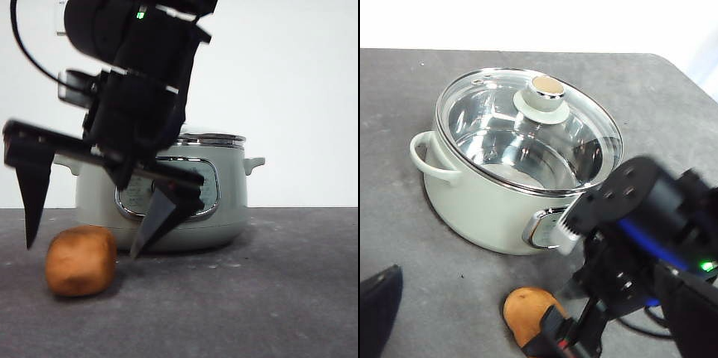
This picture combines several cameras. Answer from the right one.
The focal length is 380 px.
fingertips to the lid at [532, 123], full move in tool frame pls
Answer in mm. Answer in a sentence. The TCP reaches the lid at [532, 123] after a tool-frame translation of 3 mm to the right, 0 mm up and 331 mm forward.
